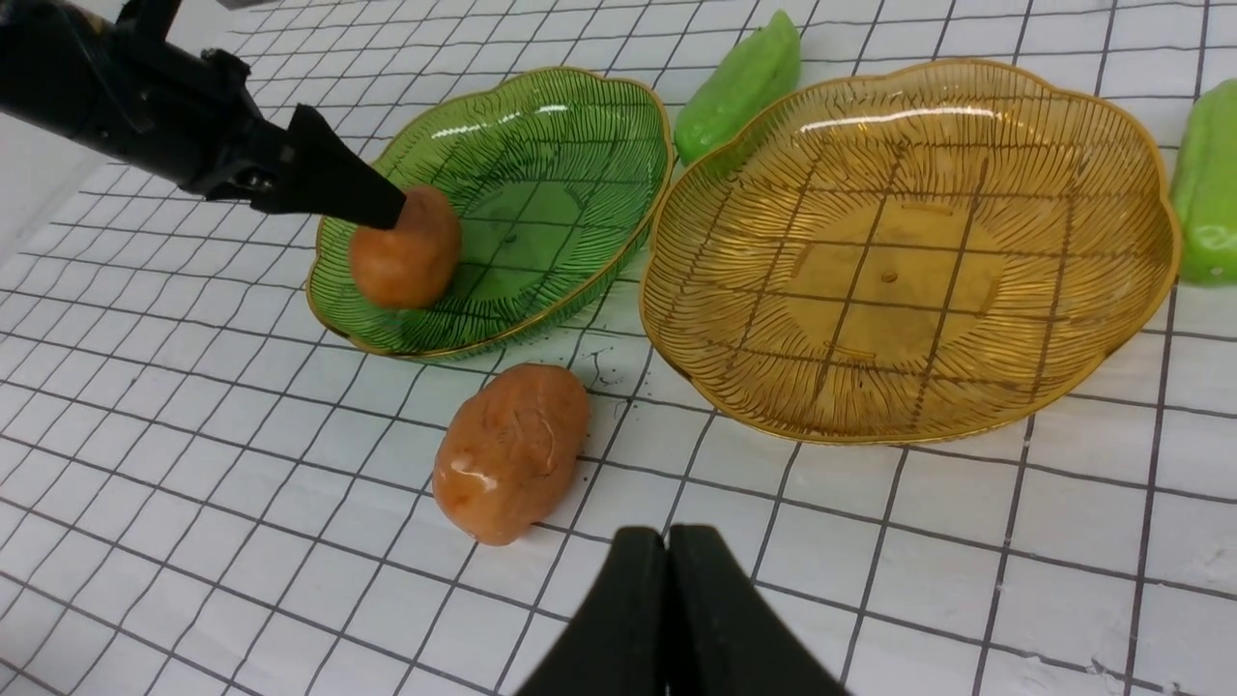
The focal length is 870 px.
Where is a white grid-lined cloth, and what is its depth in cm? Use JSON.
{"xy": [238, 559], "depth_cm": 50.4}
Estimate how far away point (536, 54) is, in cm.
72.5
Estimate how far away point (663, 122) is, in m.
0.53
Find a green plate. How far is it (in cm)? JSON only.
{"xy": [543, 151], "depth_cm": 61.9}
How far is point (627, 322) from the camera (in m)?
0.51
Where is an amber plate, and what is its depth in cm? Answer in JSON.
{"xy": [916, 254], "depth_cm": 46.5}
